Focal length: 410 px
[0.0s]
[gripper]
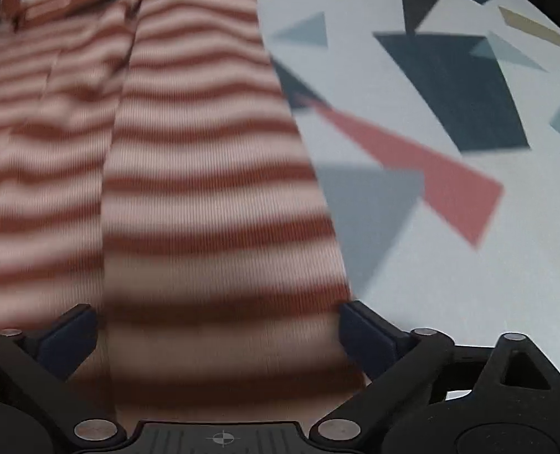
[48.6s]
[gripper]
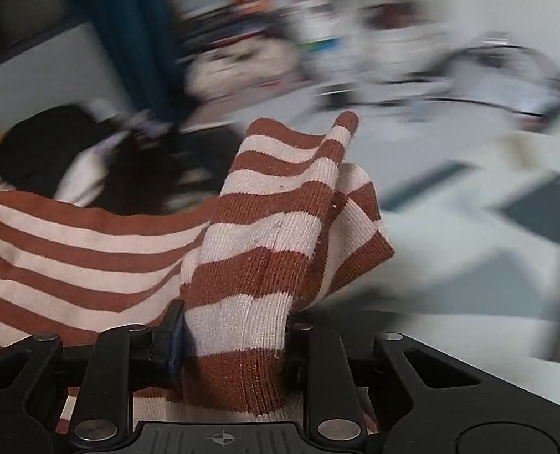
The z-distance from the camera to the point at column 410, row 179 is 53cm.
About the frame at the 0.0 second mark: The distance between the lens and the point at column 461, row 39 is 32cm.
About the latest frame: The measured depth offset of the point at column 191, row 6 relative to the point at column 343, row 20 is 26cm.
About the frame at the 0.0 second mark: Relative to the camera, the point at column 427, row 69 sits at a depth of 28cm.
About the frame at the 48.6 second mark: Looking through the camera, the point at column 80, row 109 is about 93cm away.
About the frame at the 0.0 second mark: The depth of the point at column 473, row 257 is 19cm.
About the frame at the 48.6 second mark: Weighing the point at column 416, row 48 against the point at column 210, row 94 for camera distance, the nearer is the point at column 416, row 48.
